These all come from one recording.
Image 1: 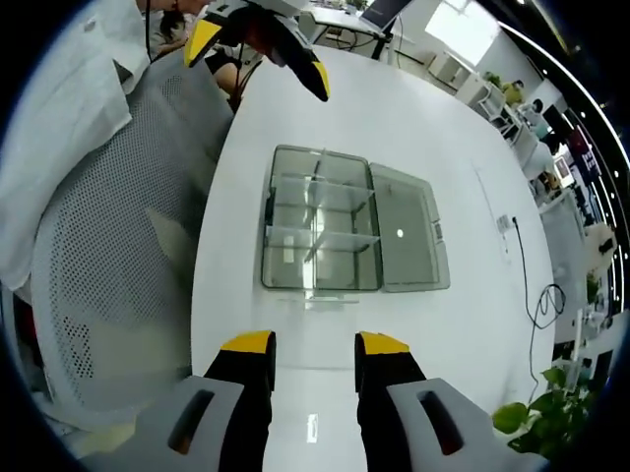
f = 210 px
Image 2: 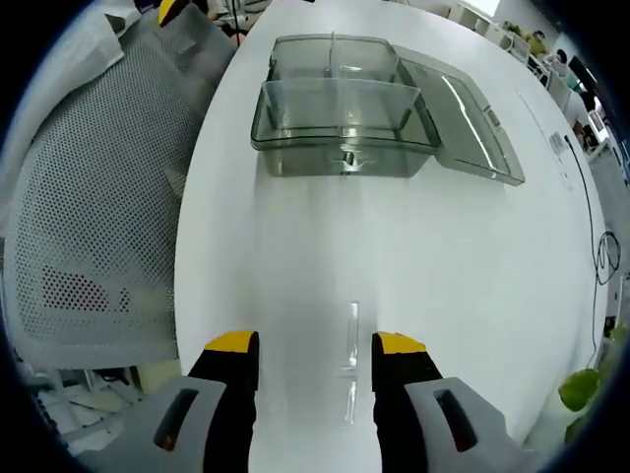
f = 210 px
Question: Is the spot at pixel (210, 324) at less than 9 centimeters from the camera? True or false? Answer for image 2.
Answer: False.

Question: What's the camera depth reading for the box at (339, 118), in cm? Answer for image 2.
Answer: 15.3 centimeters.

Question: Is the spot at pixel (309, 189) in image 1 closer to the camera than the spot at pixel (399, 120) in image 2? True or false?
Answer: False.

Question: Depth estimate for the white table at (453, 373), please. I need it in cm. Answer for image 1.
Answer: 22.3 centimeters.

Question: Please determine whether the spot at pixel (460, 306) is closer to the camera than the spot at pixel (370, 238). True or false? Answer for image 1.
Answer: False.

